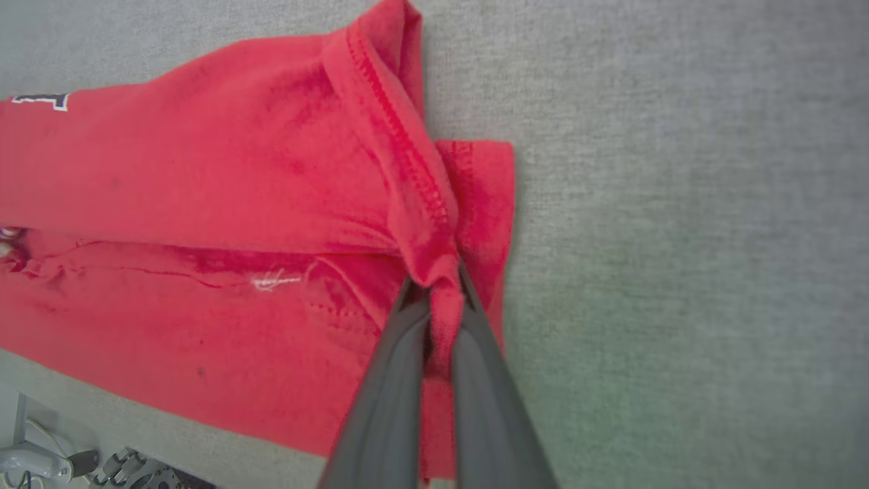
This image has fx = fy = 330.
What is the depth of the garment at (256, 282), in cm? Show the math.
Real span ≈ 16.0 cm
Edge pixels: (256, 39), (256, 436)
Apparent span = 436 − 39 = 397 px
Distance = focal length × real span ÷ apparent span = 330 × 16.0 ÷ 397 = 13.3 cm
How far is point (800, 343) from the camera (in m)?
0.08
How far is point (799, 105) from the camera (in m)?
0.09
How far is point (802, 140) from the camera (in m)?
0.08
